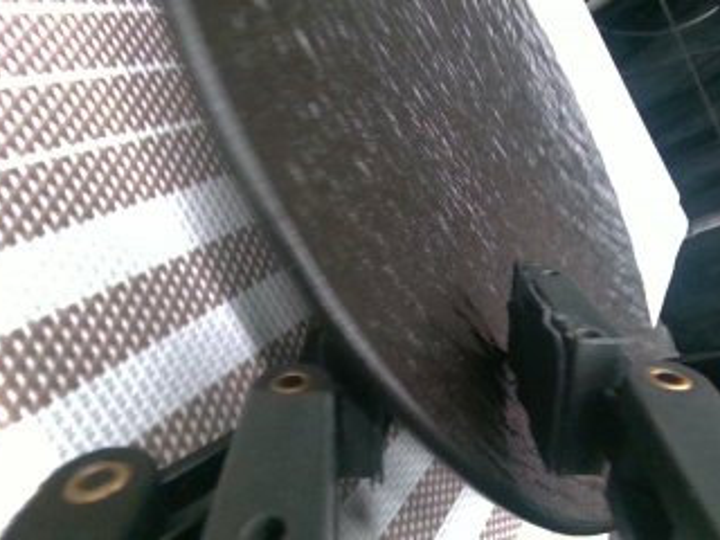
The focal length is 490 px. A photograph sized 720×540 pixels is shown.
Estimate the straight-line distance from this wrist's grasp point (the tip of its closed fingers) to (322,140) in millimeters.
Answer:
45

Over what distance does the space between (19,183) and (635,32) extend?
1771mm

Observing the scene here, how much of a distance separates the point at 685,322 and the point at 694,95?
979mm

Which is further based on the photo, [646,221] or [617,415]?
[646,221]

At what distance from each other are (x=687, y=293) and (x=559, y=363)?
2.264 meters

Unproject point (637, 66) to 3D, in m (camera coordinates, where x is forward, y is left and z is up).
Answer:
(1.515, -0.911, 0.669)

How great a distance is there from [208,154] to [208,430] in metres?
0.056

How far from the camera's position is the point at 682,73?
1.446 m

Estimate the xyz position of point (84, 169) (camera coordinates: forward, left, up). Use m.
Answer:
(0.088, 0.047, 0.017)

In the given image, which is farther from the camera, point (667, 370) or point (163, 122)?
point (163, 122)

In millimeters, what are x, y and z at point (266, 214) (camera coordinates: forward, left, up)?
(74, 14, 8)

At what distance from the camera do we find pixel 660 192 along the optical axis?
0.347 metres

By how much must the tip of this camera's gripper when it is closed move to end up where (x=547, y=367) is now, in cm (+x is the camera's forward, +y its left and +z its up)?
(-3.6, -1.0, -0.9)

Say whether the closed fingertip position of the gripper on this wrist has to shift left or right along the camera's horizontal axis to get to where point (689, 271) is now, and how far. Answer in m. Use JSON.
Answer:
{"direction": "right", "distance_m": 1.321}

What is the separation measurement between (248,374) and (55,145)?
51 mm

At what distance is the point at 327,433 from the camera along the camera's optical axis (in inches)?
2.33

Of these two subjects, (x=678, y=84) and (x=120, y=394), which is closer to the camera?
(x=120, y=394)

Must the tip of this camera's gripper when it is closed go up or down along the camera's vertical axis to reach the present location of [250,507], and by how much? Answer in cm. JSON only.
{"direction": "down", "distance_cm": 1.7}

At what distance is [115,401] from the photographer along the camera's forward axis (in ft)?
0.260

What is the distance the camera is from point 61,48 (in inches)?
3.61

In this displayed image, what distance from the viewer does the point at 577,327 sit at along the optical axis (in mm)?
72

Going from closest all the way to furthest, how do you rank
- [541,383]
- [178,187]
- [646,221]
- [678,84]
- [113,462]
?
[113,462]
[541,383]
[178,187]
[646,221]
[678,84]

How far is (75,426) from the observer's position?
0.252 feet

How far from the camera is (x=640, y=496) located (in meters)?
0.062

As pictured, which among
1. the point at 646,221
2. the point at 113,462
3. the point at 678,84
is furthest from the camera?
the point at 678,84

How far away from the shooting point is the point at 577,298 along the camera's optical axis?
8.3cm
